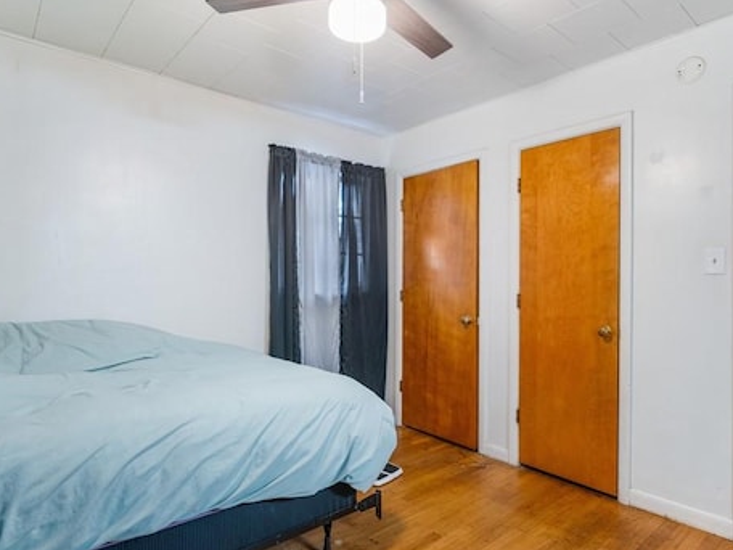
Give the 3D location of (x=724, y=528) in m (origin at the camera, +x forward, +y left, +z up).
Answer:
(2.04, -1.64, -1.16)

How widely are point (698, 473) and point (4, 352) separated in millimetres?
3166

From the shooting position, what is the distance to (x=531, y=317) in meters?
2.81

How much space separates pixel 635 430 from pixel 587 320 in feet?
2.01

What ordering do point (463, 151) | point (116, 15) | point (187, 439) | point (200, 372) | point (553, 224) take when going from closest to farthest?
point (187, 439), point (200, 372), point (116, 15), point (553, 224), point (463, 151)

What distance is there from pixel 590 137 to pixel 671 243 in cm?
73

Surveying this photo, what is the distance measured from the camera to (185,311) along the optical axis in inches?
111

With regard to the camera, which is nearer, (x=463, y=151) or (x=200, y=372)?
(x=200, y=372)

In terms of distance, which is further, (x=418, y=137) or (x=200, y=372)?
(x=418, y=137)

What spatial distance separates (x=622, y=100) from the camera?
96.4 inches

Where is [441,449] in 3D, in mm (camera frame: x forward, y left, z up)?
(3156, -527, -1234)

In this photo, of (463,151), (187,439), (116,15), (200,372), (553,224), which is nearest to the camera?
(187,439)

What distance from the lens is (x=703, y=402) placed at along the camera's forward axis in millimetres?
2144

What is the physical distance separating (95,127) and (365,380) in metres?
2.46

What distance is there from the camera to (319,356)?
3363 millimetres

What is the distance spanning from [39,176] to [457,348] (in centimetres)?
273

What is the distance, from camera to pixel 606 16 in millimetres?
2111

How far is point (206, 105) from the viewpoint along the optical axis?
9.66 feet

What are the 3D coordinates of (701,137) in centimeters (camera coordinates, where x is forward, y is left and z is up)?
(218, -159, 65)

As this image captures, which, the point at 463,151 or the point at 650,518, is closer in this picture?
the point at 650,518

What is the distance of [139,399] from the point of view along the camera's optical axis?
134 cm

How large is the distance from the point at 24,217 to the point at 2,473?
1.75m

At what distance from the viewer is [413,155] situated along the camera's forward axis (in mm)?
3645
